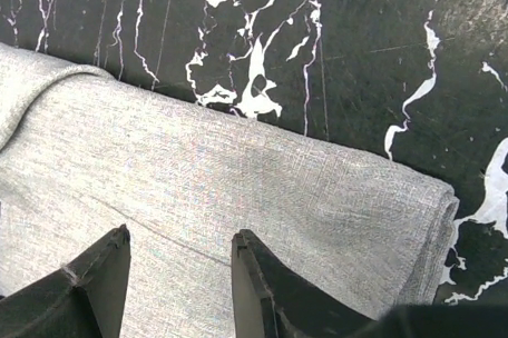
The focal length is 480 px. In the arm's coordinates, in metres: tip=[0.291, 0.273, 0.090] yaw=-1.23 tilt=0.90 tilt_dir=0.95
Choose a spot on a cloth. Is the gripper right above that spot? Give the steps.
Cloth: pixel (97, 156)
Where the gripper would land: (269, 202)
Offset right in the image ≈ -0.094 m
Offset up in the image ≈ 0.013 m
Image right, in the arm's axes = (cos(yaw), sin(yaw)) = (cos(-1.23), sin(-1.23)) = (0.334, -0.942)
Image up, in the arm's axes = (-sin(yaw), cos(yaw)) = (0.942, 0.334)
Move = offset right · image right + offset up · image up = -0.094 · (0.334, -0.942) + 0.013 · (0.942, 0.334) = (-0.019, 0.093) m
New position = tip + move = (0.291, 0.273) + (-0.019, 0.093) = (0.272, 0.366) m
Distance to move = √((-0.019)² + 0.093²) = 0.095 m
Lined up (within 0.02 m)? 0.095 ≥ 0.02, so no
